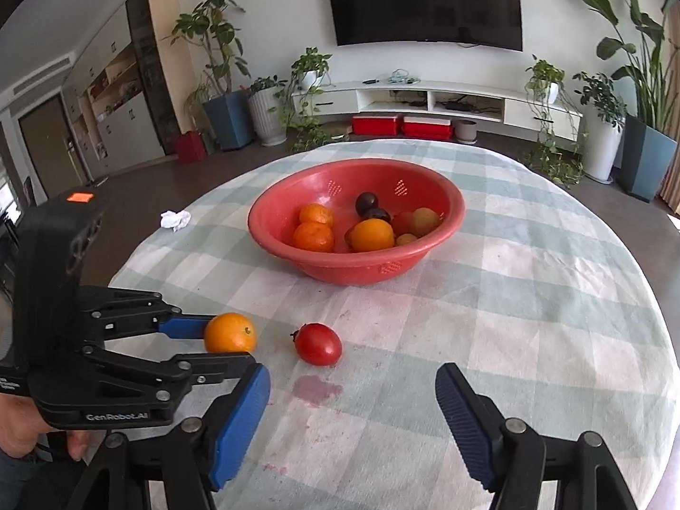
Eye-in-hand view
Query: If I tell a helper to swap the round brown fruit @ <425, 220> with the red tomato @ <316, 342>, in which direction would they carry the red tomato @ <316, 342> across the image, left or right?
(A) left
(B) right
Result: (B)
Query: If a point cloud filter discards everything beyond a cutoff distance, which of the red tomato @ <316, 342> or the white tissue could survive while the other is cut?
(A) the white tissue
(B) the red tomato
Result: (B)
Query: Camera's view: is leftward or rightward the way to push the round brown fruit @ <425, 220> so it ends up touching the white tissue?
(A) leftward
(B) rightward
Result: (A)
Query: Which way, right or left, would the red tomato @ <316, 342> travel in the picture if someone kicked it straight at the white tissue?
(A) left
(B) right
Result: (A)
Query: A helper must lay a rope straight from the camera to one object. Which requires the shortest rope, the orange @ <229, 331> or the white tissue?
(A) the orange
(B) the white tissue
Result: (A)
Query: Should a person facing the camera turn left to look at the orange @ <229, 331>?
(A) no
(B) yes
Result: (A)
